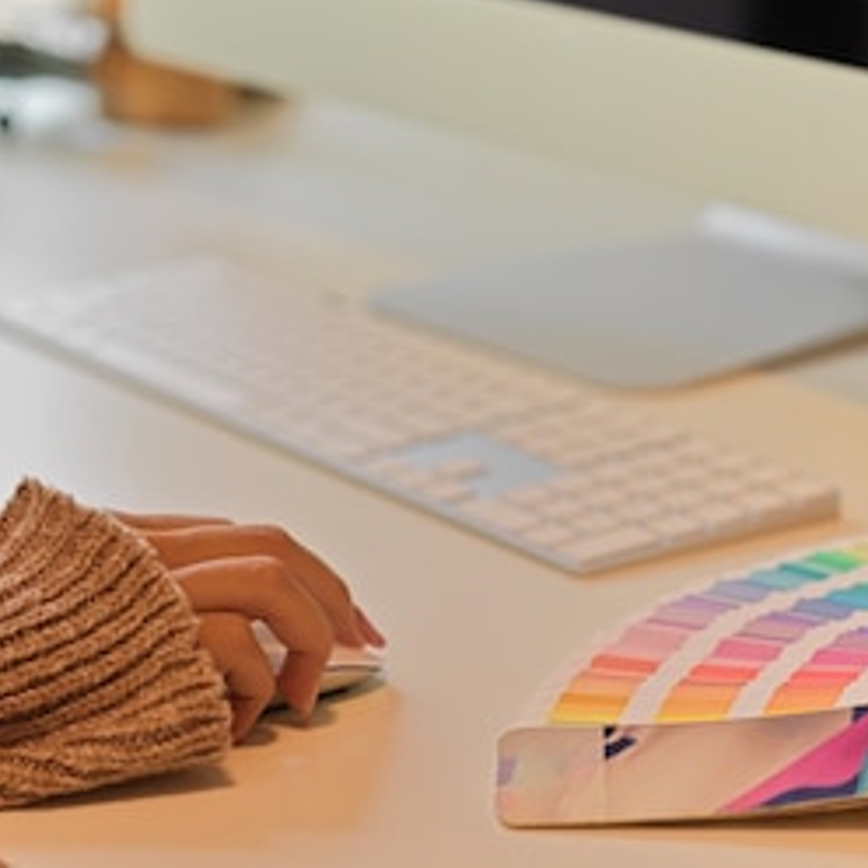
> Compute the depth of the monitor stand at [684, 299] in camera coordinates. (Unit: m) Use a full sentence.
The distance between the lens and the monitor stand at [684, 299] is 1.95 m.
> How far apart, point to point, are point [40, 239] and the white keyboard at [425, 414] (m)? Use a full sentence.
In the real scene, point [40, 239] and the white keyboard at [425, 414] are separated by 0.34 m, point to point.
> Estimate the camera's range to the white keyboard at [425, 414]. (Unit: m) Use a full sentence.
The range from the camera to the white keyboard at [425, 414] is 1.78 m.
> Okay, point [838, 183] versus point [40, 239]: which one's closer to the camera? Use a full sentence.
Of point [838, 183] and point [40, 239], the lower depth value goes to point [838, 183].
> Find the depth of point [8, 264]. (Unit: m) Use a full sentence.
Point [8, 264] sits 2.02 m from the camera.
> Work out how far point [369, 243] is from the camera's viewpoint. (Unit: m) Use a full sentence.
From where the picture was taken, point [369, 243] is about 2.07 m away.
> Tell me the distance between point [8, 264] and the monitor stand at [684, 299]. (Unit: m) Use a full sentence.
The direct distance between point [8, 264] and the monitor stand at [684, 299] works out to 0.31 m.
